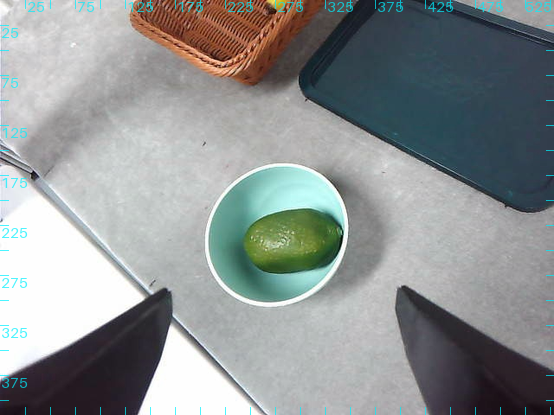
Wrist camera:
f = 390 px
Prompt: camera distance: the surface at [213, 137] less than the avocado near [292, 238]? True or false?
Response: False.

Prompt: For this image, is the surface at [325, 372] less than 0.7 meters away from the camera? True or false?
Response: True.

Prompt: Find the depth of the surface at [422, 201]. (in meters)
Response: 0.341

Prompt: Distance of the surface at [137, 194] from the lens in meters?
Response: 0.435

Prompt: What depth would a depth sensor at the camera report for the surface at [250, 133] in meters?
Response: 0.420

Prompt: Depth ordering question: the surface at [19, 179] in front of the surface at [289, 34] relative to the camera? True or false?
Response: False.

